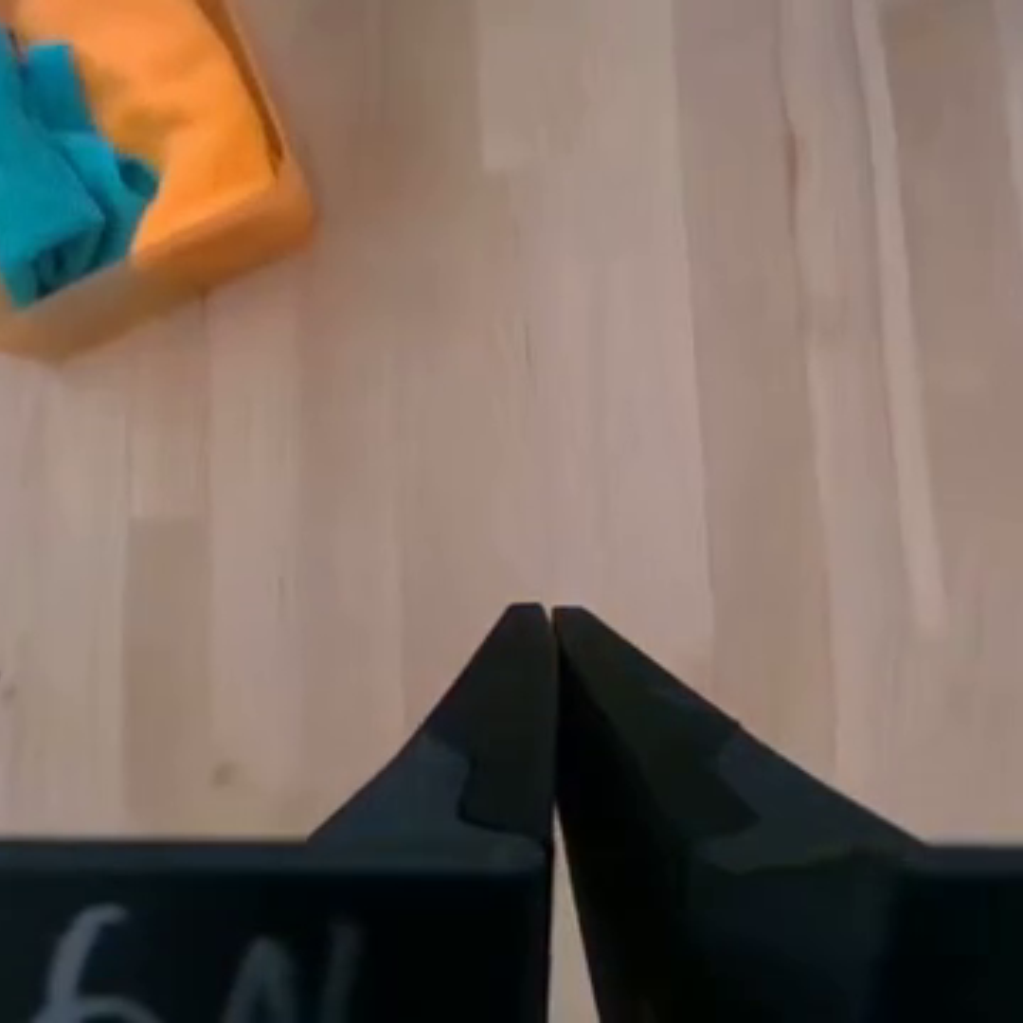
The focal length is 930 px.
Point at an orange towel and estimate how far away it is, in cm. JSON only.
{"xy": [174, 112], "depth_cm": 43.9}
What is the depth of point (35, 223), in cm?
42.9
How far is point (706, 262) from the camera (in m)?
0.428
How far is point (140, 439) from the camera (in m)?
0.467
